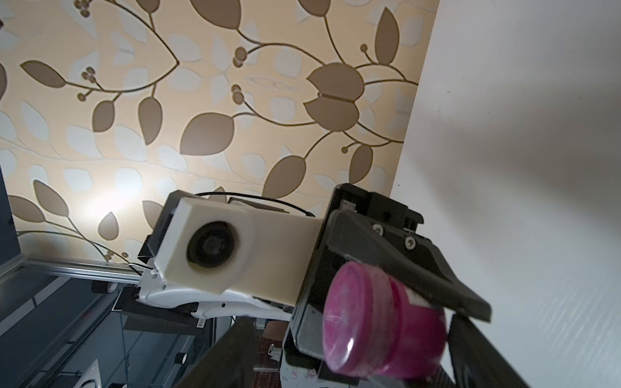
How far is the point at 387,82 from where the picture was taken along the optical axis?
2.002ft

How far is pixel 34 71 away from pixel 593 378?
1.016 m

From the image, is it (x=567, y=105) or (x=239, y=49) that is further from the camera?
(x=239, y=49)

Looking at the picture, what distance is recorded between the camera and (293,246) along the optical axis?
0.172 meters

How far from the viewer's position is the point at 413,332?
0.090 metres

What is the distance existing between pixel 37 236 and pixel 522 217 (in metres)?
1.158

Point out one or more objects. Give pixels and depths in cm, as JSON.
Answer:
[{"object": "bench", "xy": [585, 141], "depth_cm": 17.3}, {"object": "paint jar", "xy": [416, 329], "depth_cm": 9.0}, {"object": "wall", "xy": [121, 196], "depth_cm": 80.0}, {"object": "lid", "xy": [346, 319], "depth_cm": 9.7}]

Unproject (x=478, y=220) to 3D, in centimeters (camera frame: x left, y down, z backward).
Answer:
(-19.1, 2.8, -28.9)

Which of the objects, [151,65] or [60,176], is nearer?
[151,65]

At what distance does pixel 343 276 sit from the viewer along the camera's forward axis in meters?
0.108

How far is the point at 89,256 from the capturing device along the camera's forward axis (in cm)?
90.0

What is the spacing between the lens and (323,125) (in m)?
0.665

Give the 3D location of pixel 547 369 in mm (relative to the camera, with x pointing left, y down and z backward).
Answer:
(-180, 124, -191)

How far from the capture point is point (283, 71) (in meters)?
0.625

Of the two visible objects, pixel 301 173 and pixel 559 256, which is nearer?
pixel 559 256

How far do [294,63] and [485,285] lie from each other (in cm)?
55.0

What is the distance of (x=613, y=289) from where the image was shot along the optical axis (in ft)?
0.492

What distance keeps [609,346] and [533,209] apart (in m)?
0.100
